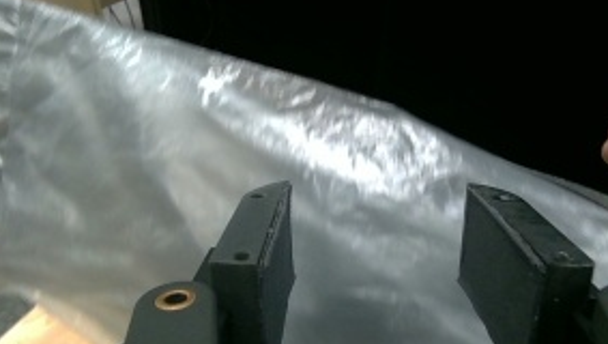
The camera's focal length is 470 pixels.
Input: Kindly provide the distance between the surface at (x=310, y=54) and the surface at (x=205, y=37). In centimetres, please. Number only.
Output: 42.7
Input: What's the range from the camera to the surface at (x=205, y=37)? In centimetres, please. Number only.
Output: 171.8
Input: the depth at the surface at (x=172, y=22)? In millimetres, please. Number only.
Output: 1578
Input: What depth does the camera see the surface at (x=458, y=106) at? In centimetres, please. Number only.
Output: 129.6
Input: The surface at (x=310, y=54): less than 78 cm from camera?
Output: no
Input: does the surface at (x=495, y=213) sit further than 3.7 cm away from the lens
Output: yes
